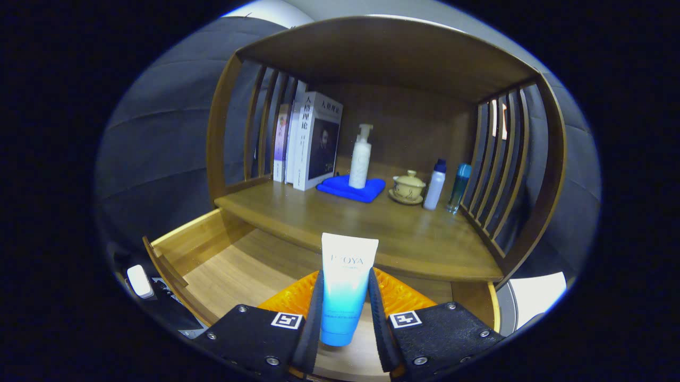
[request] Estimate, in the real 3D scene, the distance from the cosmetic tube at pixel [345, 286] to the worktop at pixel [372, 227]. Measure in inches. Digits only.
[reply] 7
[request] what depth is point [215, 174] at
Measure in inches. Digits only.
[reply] 11
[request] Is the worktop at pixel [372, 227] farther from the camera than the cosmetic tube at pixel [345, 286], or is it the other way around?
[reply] worktop
